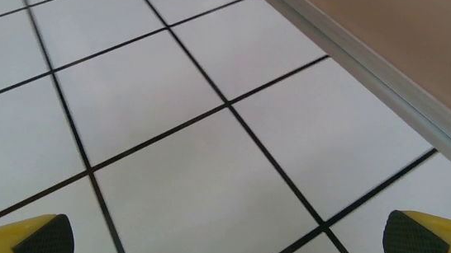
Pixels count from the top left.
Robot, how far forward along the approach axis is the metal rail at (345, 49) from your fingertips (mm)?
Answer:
Looks like 189mm.
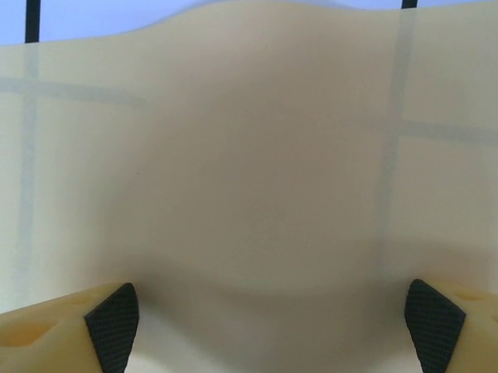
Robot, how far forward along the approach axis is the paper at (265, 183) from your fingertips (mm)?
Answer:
Looks like 12mm.
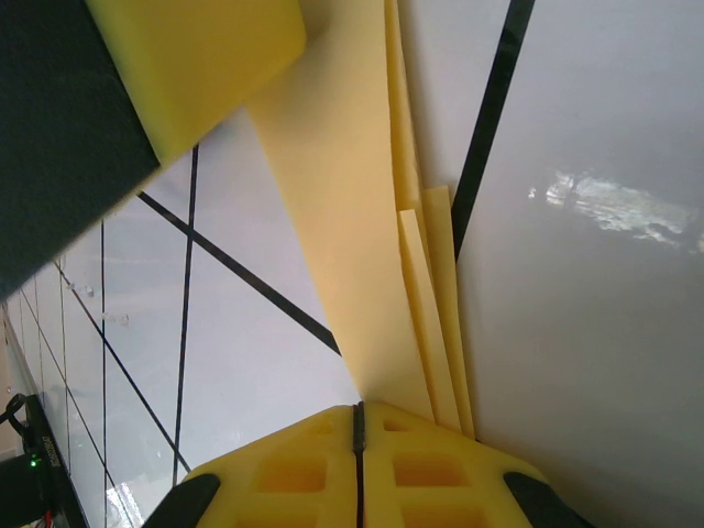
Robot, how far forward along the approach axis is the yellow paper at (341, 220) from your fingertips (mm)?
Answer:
Looks like 20mm.
